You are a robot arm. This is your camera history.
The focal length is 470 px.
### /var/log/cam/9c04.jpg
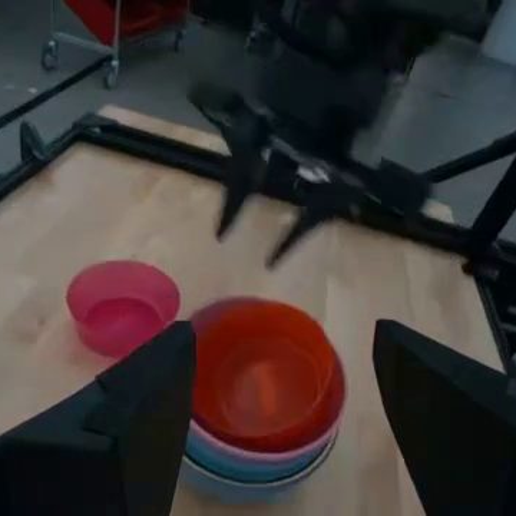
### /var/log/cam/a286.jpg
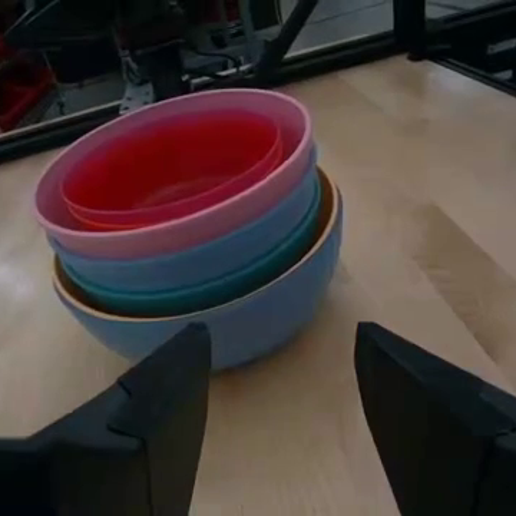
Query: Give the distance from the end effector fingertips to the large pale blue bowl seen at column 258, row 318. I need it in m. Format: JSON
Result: {"answer_m": 0.098}
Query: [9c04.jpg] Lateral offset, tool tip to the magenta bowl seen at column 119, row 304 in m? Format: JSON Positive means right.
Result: {"right_m": -0.157}
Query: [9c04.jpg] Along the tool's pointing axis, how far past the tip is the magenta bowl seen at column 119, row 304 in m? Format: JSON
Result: {"answer_m": 0.385}
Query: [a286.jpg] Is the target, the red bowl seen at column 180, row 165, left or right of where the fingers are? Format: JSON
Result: {"answer": "left"}
